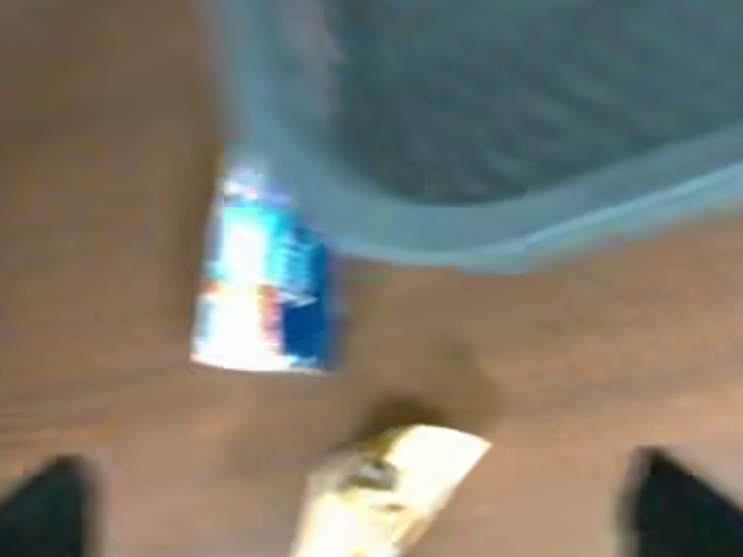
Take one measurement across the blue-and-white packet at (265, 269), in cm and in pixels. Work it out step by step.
Real size: about 8.1 cm
Edge pixels: (206, 263), (331, 277)
Apparent size = sqrt((331 - 206)^2 + (277 - 263)^2) = 126 px
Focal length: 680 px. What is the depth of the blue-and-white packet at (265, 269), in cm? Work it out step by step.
Depth = focal length * real size / apparent size = 680 * 8.1 / 126 = 43.7 cm
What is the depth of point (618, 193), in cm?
18.7
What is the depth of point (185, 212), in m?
0.514
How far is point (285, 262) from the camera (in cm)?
42.9
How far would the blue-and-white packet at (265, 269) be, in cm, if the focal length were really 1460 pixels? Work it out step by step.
Depth = focal length * real size / apparent size = 1460 * 8.1 / 126 = 93.9 cm
